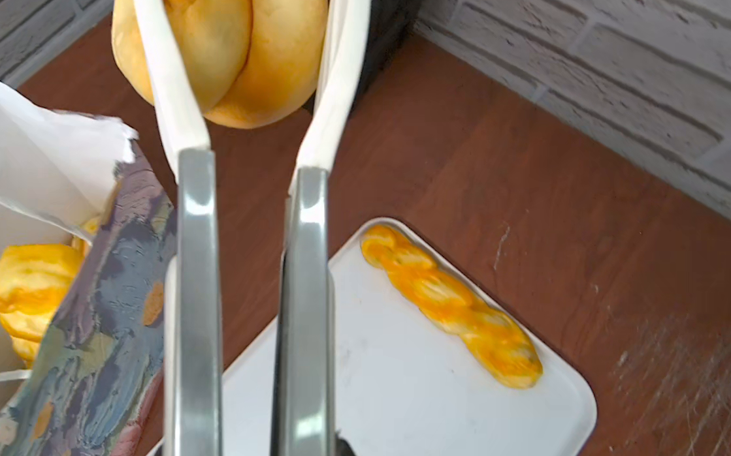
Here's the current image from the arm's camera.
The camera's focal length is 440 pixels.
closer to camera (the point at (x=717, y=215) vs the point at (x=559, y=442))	The point at (x=559, y=442)
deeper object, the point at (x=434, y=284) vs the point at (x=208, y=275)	The point at (x=434, y=284)
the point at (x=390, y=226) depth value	51 cm
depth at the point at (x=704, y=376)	52 cm
